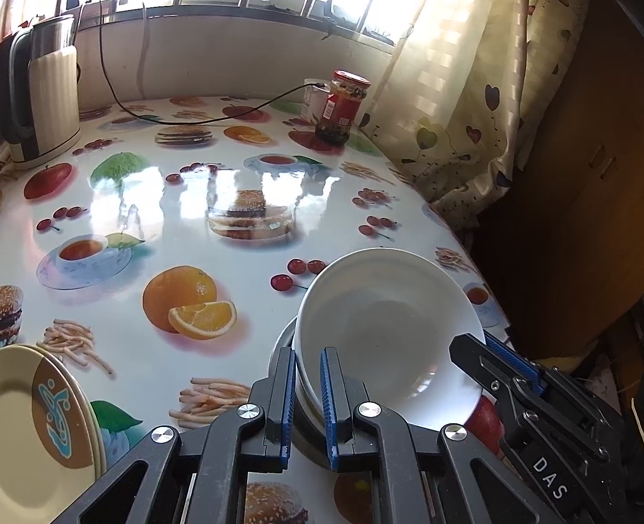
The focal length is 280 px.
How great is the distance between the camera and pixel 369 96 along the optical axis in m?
0.600

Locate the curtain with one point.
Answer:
[457, 107]

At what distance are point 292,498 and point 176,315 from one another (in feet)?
0.539

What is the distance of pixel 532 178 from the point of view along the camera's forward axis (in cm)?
75.8

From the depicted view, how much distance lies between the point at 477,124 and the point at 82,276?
2.736 feet

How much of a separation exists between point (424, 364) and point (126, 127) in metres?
0.537

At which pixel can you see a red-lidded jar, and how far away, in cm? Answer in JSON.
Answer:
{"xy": [343, 107], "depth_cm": 43.3}

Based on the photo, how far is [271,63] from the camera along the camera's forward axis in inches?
20.13

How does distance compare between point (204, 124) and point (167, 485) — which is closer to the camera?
point (167, 485)

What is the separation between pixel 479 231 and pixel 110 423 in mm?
1105

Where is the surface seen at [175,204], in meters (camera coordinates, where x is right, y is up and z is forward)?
(-0.159, 0.065, 0.272)

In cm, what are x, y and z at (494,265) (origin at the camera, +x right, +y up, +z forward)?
(63.1, 0.0, 88.2)

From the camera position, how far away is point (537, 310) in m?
0.761

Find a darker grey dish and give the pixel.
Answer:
[307, 430]

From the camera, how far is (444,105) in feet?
1.641

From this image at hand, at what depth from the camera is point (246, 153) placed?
1.252 feet

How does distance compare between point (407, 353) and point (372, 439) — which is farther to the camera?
point (407, 353)

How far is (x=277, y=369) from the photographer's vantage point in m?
0.098

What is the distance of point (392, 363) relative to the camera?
16.1 cm
